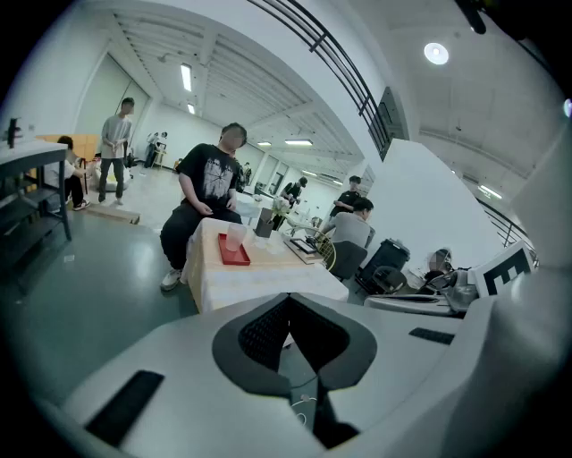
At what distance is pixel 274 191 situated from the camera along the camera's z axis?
5.847 m

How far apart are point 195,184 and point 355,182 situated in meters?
2.560

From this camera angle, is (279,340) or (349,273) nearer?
(279,340)

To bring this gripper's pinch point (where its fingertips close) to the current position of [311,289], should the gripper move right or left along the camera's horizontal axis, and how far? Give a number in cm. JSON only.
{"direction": "right", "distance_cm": 8.9}

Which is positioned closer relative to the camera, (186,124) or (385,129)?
(385,129)

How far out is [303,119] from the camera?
2520mm

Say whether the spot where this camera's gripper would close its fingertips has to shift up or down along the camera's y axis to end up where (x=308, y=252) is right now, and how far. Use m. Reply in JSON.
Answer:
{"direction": "down", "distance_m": 0.087}

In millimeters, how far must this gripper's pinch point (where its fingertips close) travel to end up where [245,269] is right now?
385

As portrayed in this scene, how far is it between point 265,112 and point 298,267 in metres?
3.657

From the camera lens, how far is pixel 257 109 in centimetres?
262.3

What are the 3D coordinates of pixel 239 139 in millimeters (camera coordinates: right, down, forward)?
(-369, -688, 914)

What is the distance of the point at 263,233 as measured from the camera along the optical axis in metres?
0.767

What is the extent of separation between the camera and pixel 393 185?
8.849 feet

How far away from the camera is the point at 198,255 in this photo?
47.6 cm

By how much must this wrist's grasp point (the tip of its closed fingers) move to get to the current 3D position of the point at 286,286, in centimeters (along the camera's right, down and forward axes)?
(-1.1, 15.9, 35.3)

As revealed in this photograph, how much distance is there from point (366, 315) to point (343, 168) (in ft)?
16.659

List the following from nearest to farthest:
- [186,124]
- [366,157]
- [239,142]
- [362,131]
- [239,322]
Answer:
[239,322] → [239,142] → [362,131] → [366,157] → [186,124]

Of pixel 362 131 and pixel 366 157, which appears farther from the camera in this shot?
pixel 366 157

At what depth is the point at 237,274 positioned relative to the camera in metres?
0.410

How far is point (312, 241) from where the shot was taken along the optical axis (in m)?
1.188

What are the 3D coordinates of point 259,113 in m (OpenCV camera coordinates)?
(-0.701, -2.930, 2.792)

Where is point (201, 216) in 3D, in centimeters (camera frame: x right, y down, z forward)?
(-59.5, -7.7, 84.5)

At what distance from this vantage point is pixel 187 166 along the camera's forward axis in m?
0.766

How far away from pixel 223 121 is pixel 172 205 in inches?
150.54

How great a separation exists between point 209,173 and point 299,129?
318.4 cm

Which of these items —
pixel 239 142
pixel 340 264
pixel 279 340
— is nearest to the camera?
pixel 279 340

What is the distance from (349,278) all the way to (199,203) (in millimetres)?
1476
